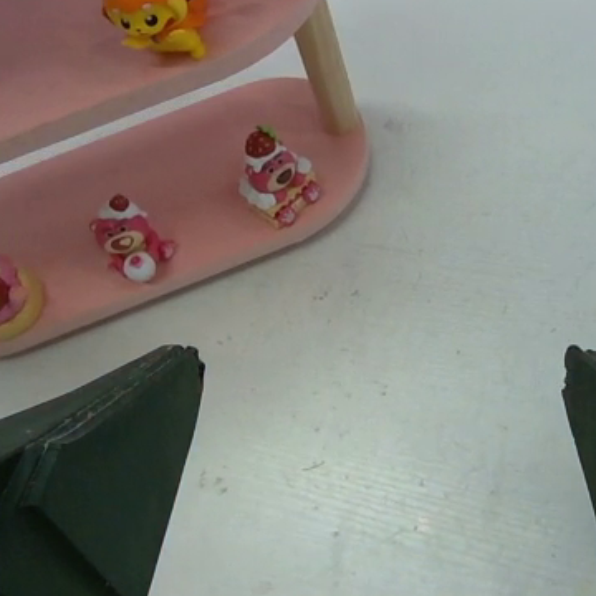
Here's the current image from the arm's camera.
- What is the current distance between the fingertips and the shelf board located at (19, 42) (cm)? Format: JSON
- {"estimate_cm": 35.7}
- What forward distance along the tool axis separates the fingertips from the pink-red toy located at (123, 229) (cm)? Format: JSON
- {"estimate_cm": 22.6}
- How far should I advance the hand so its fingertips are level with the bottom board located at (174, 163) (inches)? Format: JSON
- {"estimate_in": 13.1}
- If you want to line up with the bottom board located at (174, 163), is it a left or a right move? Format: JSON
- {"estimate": "left"}
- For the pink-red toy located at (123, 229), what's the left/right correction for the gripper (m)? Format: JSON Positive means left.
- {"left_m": 0.180}
